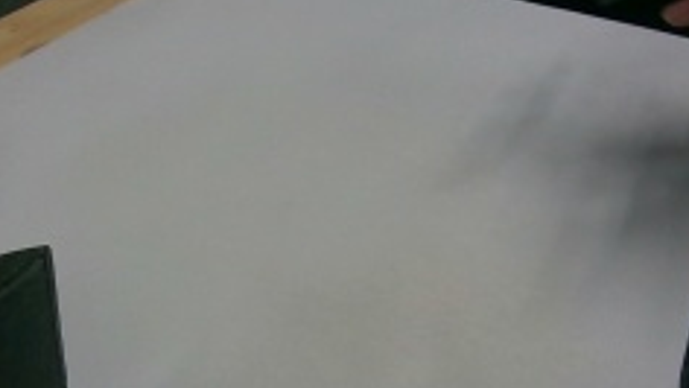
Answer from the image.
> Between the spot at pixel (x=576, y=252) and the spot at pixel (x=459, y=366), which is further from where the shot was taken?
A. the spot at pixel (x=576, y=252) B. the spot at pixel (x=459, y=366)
A
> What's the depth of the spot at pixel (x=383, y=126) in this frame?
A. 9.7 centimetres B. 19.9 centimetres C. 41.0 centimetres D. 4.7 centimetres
C
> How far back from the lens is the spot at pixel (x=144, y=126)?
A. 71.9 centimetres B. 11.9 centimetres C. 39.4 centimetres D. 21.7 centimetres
C
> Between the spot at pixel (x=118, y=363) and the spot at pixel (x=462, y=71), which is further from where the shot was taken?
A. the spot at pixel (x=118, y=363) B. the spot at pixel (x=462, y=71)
B
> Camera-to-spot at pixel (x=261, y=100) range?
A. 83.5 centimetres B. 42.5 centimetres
B
